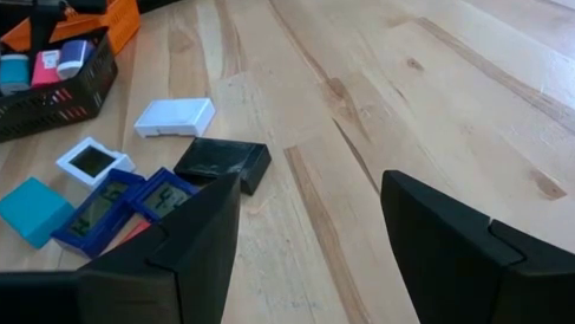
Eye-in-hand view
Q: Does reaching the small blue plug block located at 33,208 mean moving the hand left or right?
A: Looks like left.
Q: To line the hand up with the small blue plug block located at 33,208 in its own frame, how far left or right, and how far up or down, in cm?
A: It's 19.4 cm left and 9.8 cm down in the gripper's frame.
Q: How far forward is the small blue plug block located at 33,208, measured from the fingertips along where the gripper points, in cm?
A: 14.6 cm.
